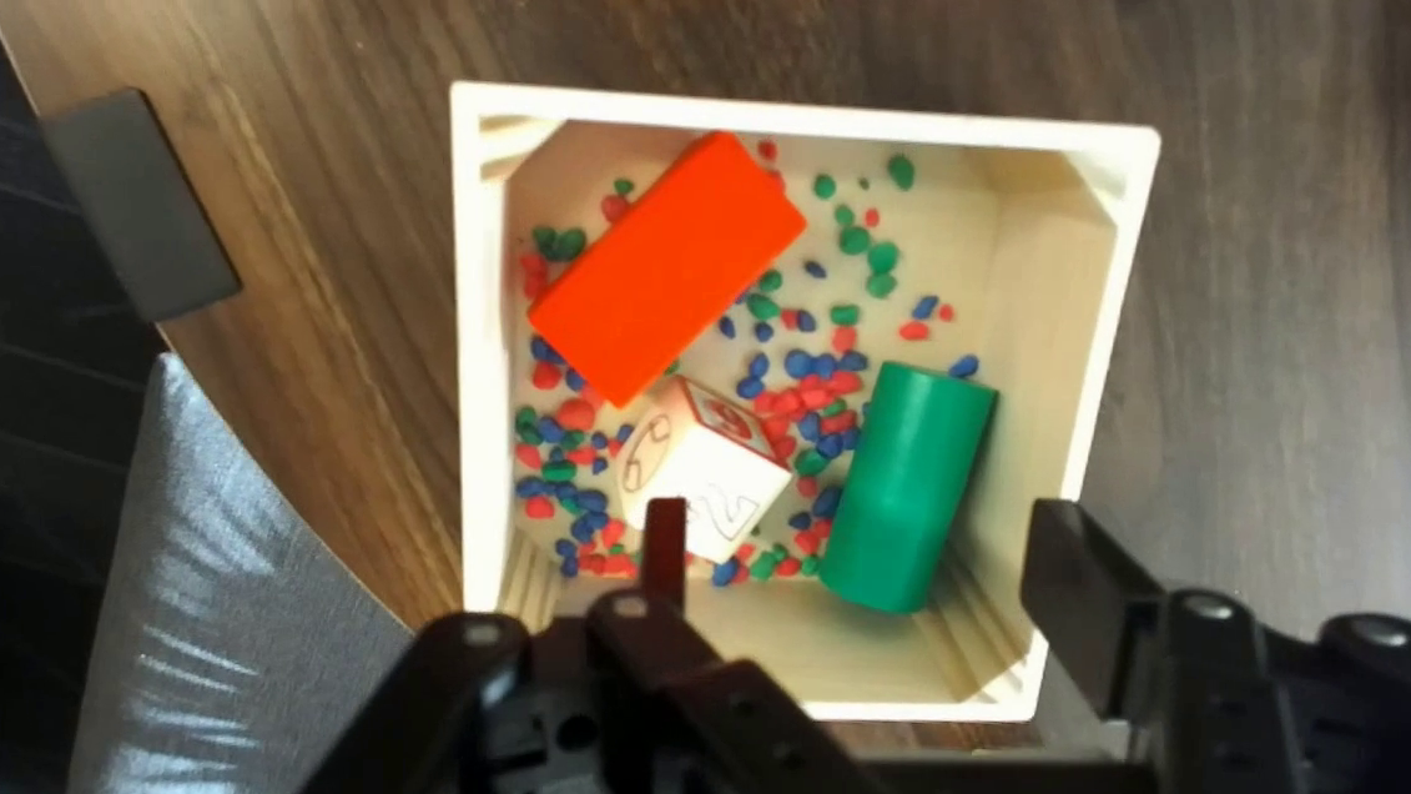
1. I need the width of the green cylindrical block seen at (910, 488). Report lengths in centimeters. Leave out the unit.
2.9
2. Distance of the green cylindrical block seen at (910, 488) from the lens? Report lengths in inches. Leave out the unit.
9.1
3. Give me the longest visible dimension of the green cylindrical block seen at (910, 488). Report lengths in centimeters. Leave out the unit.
6.4
